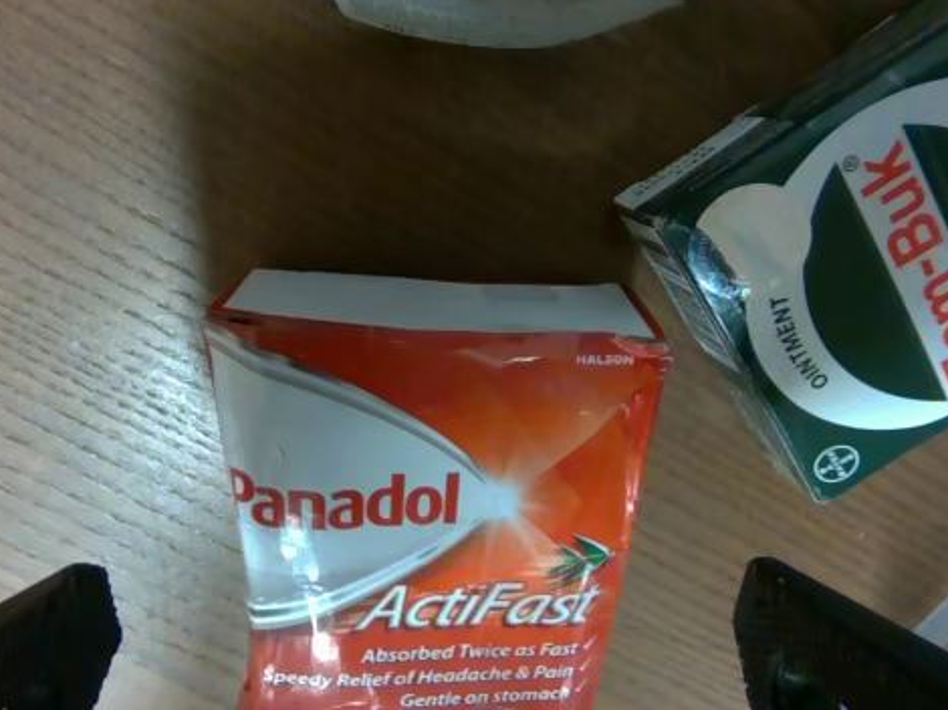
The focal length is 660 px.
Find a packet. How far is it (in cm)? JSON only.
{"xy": [438, 406], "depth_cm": 9.6}
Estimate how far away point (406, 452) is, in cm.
9.8
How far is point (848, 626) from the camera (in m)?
0.070
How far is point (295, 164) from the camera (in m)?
0.116
